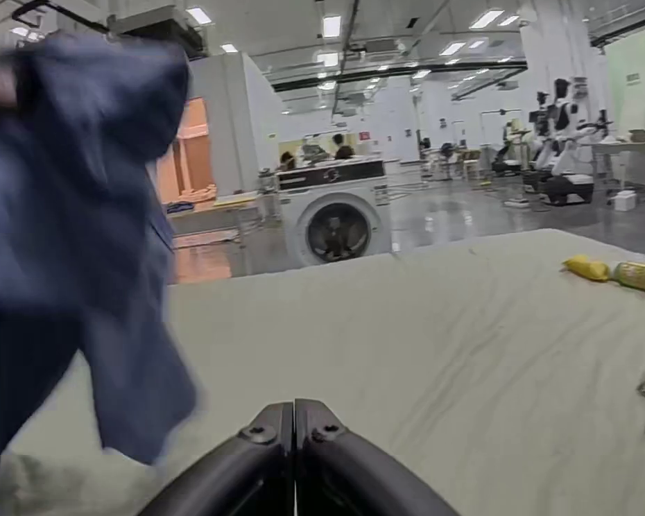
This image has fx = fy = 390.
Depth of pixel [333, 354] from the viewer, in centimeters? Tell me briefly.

The camera sees pixel [333, 354] at a depth of 64.5 centimeters.

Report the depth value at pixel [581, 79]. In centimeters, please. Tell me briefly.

Looking through the camera, pixel [581, 79] is about 554.6 centimeters away.

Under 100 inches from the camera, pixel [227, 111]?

No

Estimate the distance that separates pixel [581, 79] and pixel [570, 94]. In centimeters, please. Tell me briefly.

The estimated distance from pixel [570, 94] to pixel [581, 79] is 243.7 centimeters.

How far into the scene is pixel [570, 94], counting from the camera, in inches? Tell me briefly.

Looking through the camera, pixel [570, 94] is about 157.5 inches away.

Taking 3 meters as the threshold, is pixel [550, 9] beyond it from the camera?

Yes

